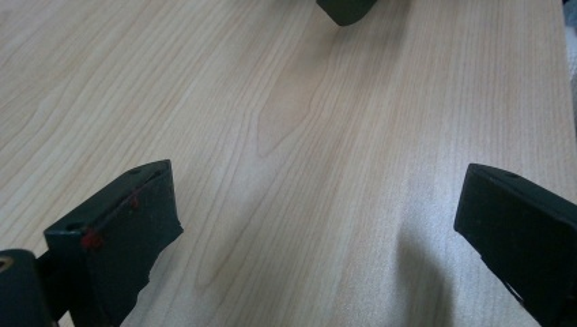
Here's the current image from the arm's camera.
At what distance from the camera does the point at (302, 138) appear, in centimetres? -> 13.7 centimetres.
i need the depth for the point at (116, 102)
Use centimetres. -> 15.7 centimetres.
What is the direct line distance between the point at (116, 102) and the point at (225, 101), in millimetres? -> 60 millimetres.
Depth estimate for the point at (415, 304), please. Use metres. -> 0.100 metres.
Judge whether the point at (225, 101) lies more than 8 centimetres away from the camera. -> Yes.
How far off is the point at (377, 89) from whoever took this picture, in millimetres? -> 148 millimetres.
